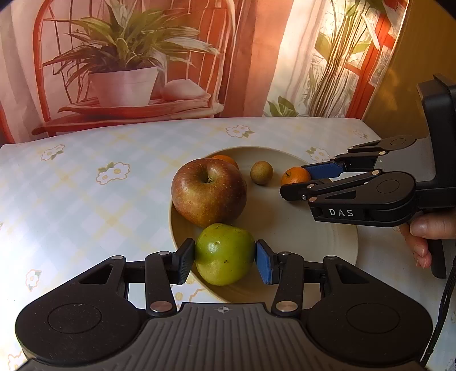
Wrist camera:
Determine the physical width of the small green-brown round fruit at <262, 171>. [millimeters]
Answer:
27
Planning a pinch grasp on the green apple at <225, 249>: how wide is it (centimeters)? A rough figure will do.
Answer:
4
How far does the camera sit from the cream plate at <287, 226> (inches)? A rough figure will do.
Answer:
9
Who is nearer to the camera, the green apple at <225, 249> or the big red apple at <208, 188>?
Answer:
green apple
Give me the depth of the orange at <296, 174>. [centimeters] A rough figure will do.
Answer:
23
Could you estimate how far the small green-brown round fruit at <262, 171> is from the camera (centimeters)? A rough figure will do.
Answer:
24
